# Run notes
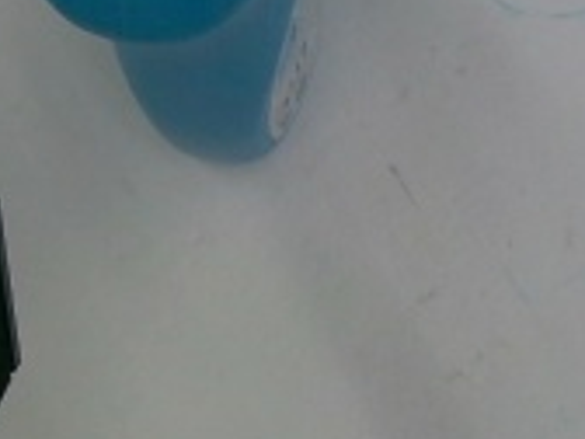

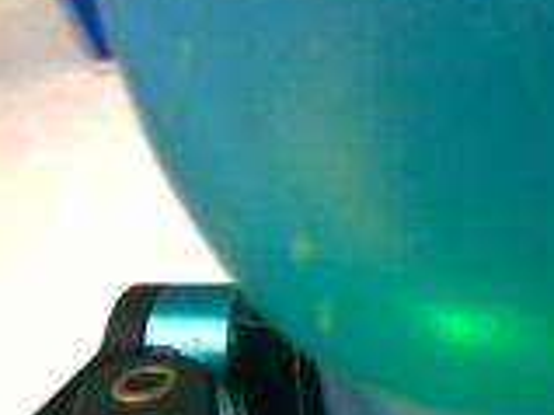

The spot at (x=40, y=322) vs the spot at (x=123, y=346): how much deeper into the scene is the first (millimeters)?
Approximately 205 mm
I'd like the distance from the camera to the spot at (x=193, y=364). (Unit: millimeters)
Approximately 77 mm
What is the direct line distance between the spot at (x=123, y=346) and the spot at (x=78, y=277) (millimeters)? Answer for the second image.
Approximately 223 mm
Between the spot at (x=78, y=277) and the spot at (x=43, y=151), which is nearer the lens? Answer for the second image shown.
The spot at (x=78, y=277)
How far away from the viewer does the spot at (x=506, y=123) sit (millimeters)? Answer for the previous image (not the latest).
Approximately 267 mm
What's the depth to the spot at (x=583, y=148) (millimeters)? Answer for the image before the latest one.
Approximately 267 mm
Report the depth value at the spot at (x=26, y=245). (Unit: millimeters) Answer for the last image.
Approximately 325 mm
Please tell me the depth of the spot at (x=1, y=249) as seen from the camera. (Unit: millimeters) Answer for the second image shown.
Approximately 328 mm
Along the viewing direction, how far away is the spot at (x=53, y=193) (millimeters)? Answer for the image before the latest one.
Approximately 265 mm
